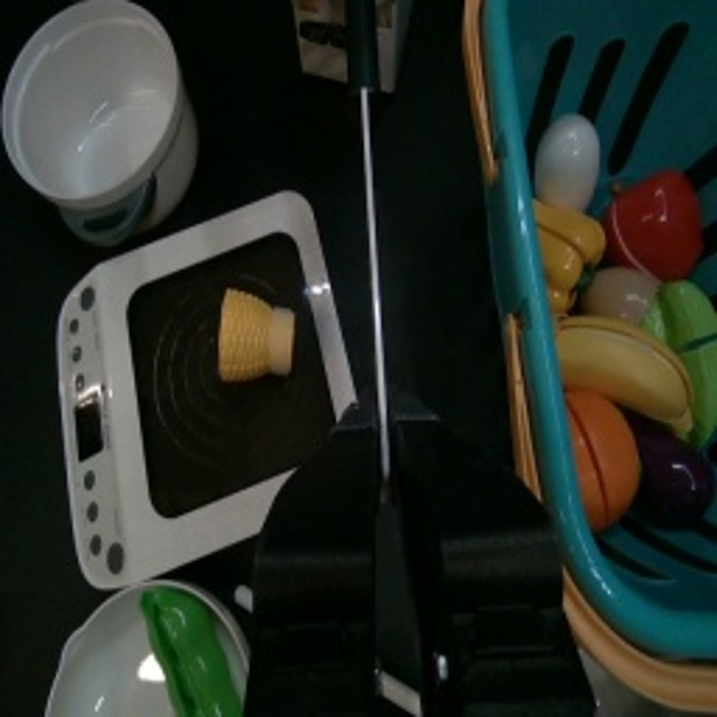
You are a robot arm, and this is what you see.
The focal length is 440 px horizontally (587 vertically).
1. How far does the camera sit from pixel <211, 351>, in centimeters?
Approx. 30.2 cm
